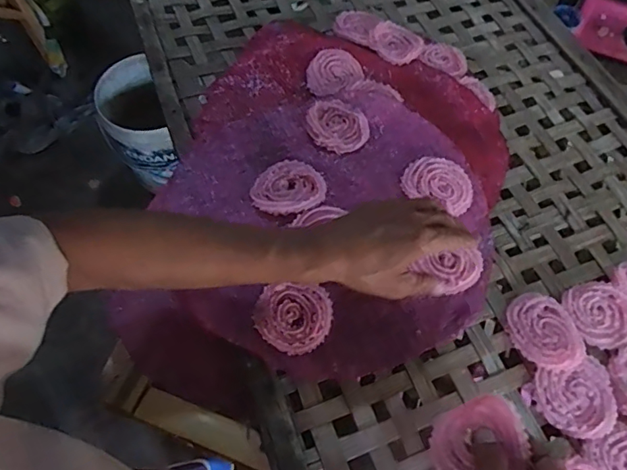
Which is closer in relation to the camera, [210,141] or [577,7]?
[210,141]

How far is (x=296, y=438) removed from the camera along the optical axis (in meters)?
0.426

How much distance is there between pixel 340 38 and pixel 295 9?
0.303 ft

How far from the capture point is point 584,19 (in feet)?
3.301

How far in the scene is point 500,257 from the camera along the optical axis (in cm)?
53.6

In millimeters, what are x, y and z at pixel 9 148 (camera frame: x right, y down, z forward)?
(-935, -266, 1536)

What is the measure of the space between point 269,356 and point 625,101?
57.1 centimetres

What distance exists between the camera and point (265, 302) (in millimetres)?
475

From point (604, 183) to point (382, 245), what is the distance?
0.359m

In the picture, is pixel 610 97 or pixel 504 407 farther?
pixel 610 97

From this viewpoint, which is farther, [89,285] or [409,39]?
[409,39]

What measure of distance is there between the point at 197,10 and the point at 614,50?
0.837m

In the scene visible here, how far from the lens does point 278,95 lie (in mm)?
600

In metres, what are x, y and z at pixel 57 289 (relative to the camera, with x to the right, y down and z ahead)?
(-0.181, 0.039, 0.353)

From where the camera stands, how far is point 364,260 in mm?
402

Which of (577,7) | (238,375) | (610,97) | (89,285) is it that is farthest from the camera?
(577,7)

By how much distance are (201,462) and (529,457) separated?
23.20 inches

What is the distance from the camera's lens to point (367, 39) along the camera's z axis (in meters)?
0.684

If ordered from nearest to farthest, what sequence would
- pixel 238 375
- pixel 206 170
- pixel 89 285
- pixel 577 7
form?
pixel 89 285 → pixel 238 375 → pixel 206 170 → pixel 577 7

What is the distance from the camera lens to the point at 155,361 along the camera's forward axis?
462 mm

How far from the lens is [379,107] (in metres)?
0.600

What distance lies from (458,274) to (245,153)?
0.267m

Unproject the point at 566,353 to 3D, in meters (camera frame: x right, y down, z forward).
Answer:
(0.239, 0.113, 0.473)
